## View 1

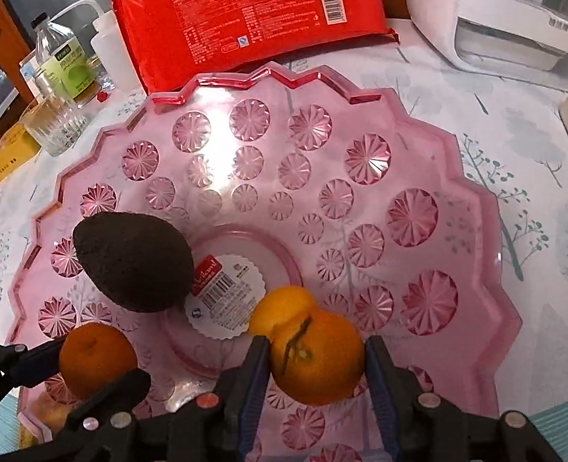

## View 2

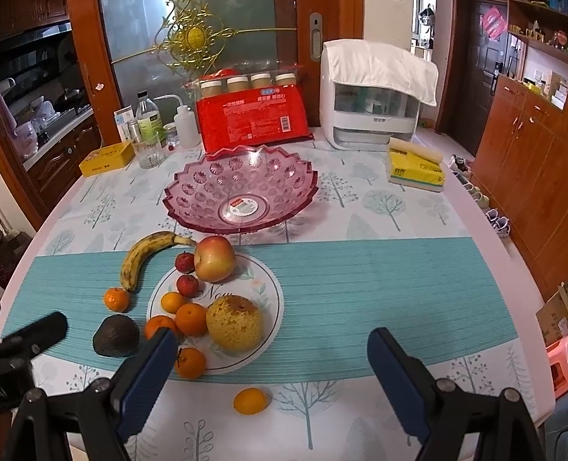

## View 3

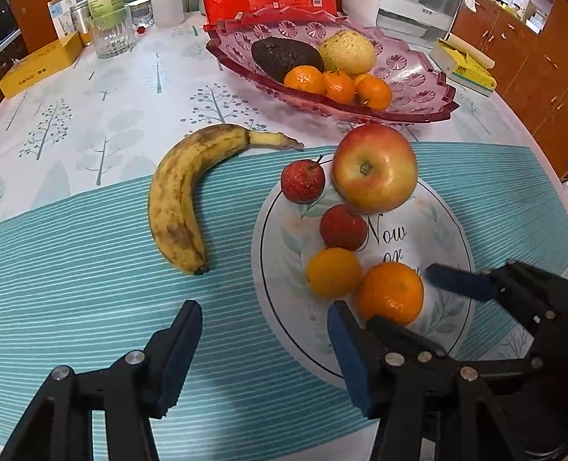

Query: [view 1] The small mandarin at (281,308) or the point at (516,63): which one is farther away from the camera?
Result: the point at (516,63)
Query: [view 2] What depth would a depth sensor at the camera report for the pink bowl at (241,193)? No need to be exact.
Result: approximately 54 cm
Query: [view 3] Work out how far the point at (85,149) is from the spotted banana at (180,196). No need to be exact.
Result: approximately 15 cm
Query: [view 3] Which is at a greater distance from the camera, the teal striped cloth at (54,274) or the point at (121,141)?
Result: the point at (121,141)
